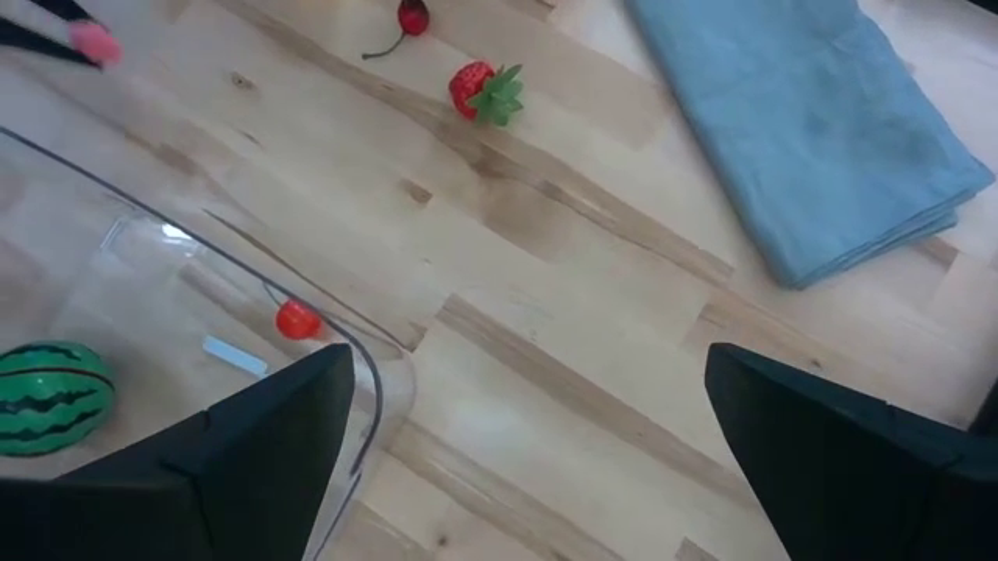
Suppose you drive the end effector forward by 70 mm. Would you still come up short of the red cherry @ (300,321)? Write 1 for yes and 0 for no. 1
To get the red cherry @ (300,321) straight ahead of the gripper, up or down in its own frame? down
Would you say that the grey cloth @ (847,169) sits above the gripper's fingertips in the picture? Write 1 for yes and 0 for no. 1
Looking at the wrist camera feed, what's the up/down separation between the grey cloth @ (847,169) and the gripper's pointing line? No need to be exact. up by 13 mm
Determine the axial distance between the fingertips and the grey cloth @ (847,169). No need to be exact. approximately 197 mm
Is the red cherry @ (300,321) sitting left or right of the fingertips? left
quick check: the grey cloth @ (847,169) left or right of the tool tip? right
